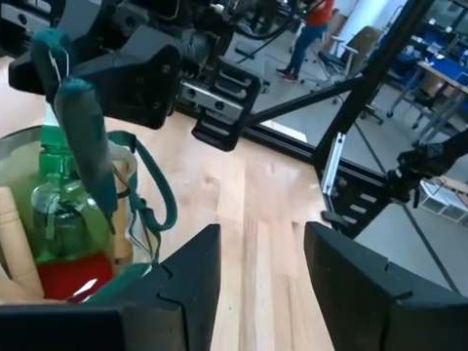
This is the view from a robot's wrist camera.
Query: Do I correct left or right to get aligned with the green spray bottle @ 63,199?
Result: Going by the photo, left.
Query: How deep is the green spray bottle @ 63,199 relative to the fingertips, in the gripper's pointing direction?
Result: It's 15.1 cm.
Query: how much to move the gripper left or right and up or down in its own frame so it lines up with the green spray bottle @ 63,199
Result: Move 15.5 cm to the left and 5.4 cm down.
